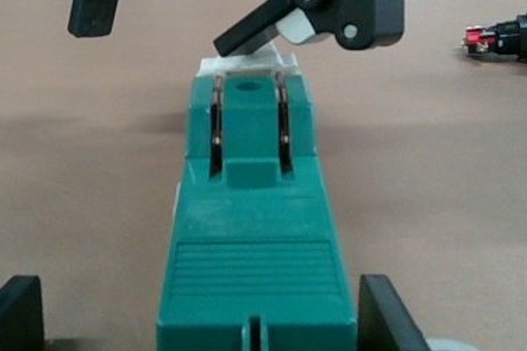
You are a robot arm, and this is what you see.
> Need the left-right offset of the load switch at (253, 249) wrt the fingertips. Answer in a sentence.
Seen from the wrist camera, the load switch at (253, 249) is offset from the fingertips by 0.6in to the right.
